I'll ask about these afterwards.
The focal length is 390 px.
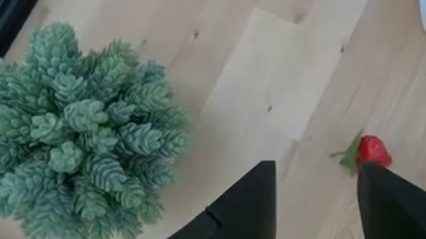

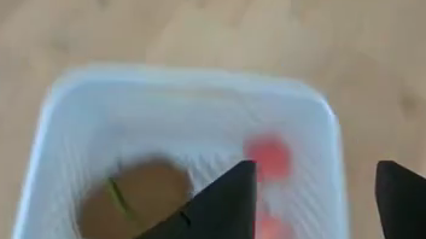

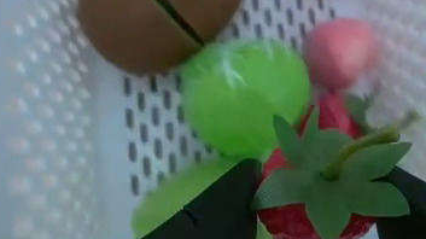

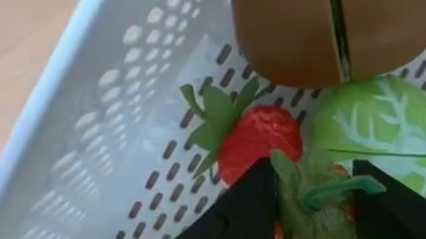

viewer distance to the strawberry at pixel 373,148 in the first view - 11.7 in
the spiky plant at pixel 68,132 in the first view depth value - 10.0 in
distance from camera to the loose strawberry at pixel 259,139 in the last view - 5.5 in
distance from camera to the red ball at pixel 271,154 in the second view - 10.4 in
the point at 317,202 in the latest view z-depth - 3.6 in
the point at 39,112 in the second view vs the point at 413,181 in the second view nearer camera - The point at 413,181 in the second view
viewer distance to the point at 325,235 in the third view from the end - 7.9 in
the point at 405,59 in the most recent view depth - 4.1 in
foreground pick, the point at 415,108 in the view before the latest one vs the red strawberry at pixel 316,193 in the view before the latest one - The red strawberry at pixel 316,193 in the view before the latest one
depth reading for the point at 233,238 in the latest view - 2.5 in
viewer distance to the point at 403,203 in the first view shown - 2.9 in
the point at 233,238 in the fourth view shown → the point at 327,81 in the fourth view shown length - 2.5 in
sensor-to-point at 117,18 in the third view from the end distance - 12.3 in
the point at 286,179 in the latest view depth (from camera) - 3.8 in
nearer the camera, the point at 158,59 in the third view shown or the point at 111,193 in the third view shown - The point at 158,59 in the third view shown
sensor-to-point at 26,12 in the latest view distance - 6.1 in
